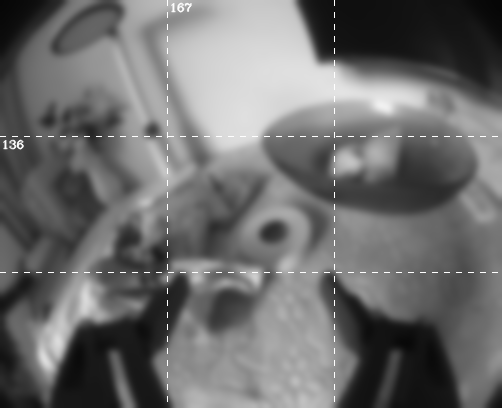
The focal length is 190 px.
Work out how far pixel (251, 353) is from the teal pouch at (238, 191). Roughly 7.9 in
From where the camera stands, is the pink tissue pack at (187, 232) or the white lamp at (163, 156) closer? The pink tissue pack
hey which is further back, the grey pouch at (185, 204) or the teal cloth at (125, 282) The grey pouch
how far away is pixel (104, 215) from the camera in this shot Roughly 17.2 in
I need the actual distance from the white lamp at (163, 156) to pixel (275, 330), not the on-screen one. Roughly 16.0 in
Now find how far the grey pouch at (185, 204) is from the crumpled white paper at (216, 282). Roughly 5.3 in
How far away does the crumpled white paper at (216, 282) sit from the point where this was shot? Roughly 5.4 in
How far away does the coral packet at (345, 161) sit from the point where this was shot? Roughly 8.2 in
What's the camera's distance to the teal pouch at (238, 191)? Roughly 10.4 in
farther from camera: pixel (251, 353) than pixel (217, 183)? Nope
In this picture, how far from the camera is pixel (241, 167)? Roughly 13.1 in
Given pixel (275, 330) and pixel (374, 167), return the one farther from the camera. Pixel (374, 167)
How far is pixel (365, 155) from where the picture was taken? Roughly 7.7 in
